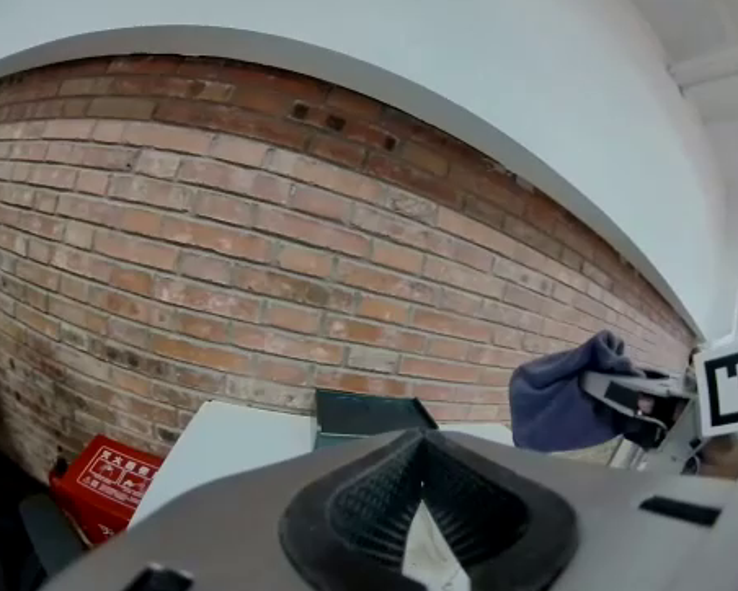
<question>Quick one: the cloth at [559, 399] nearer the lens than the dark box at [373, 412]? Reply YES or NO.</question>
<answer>YES</answer>
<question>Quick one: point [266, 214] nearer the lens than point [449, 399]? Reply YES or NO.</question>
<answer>YES</answer>
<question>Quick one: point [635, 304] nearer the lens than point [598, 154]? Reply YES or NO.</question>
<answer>NO</answer>
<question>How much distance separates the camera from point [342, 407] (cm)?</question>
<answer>48.4</answer>
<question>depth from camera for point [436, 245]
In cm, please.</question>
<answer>53.6</answer>
